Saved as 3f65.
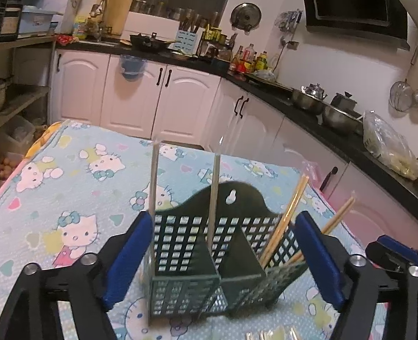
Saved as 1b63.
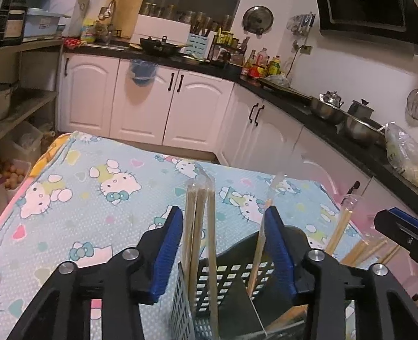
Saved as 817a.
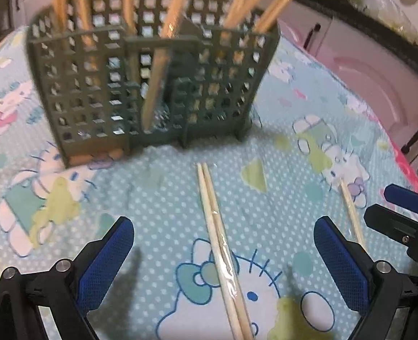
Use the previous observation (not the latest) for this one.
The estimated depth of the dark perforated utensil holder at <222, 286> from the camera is 21 centimeters.
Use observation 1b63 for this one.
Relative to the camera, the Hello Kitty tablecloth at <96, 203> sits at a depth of 35 centimeters.
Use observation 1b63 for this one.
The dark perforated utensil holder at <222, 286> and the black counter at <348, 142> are 62 centimeters apart.
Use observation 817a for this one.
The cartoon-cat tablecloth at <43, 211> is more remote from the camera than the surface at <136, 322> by 3 centimeters.
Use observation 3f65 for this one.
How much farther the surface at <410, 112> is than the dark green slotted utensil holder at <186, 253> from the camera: 48 centimeters.
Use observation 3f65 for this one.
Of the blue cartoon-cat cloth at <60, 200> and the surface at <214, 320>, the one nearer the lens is the surface at <214, 320>.
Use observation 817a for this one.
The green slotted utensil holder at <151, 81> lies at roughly 15 centimeters from the camera.
